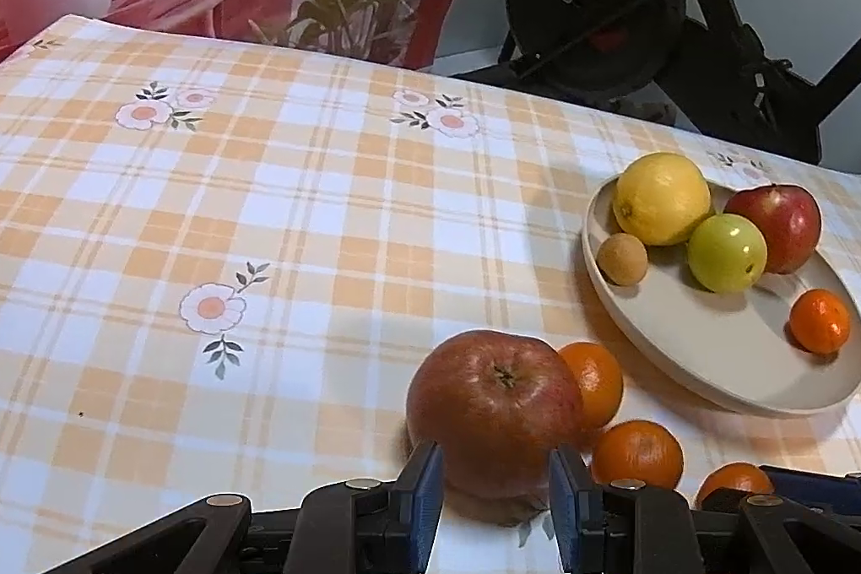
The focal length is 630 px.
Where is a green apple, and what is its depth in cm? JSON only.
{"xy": [728, 251], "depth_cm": 33.7}
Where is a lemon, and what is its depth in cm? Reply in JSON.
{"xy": [663, 198], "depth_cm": 34.7}
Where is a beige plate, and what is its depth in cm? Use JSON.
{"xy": [723, 347], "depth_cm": 33.5}
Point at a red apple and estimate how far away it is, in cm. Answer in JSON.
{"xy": [784, 213], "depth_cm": 35.4}
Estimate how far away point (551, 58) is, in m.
1.430
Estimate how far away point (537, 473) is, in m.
0.220
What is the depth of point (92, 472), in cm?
19.8
